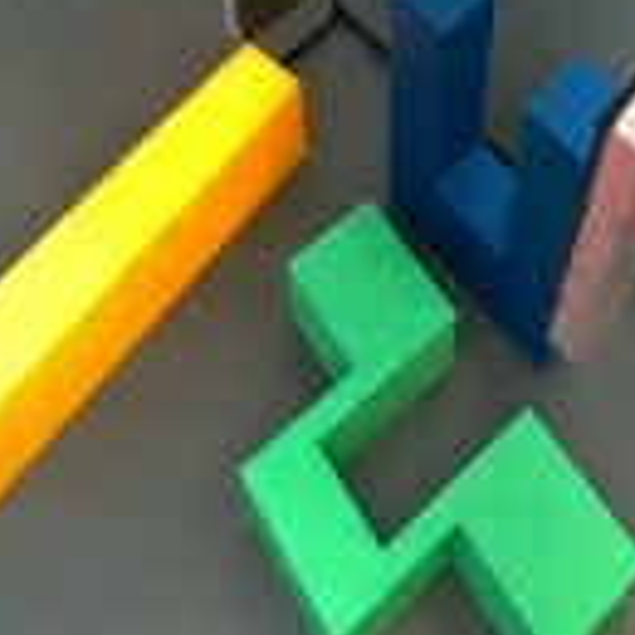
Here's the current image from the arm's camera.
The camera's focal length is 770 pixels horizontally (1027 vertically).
**the depth at point [598, 622], in metres?**
The z-distance from the camera to point [598, 622] is 0.256 m.

**Need to know the nearer one: point [192, 329] or the green stepped block located at [539, 525].**
Comparing point [192, 329] with the green stepped block located at [539, 525], the nearer to the camera is the green stepped block located at [539, 525].

**What's the range from the camera to the yellow bar located at [105, 256], in metres?**
The estimated depth of the yellow bar located at [105, 256] from the camera is 0.326 m.

**Could you work out the distance between point [192, 329] and the green stepped block located at [539, 525], in metres?**
A straight line from point [192, 329] to the green stepped block located at [539, 525] would be 0.167 m long.

**Distance, the yellow bar located at [105, 256] to point [158, 61], in metres?**
The straight-line distance between the yellow bar located at [105, 256] and point [158, 61] is 0.099 m.

**Where along the depth axis is point [109, 632], counting from the camera, in metres?**
Point [109, 632] lies at roughly 0.294 m from the camera.

**Find out if point [417, 36] is farther than 0.57 m from the camera
Write 1 for yes and 0 for no.**
0

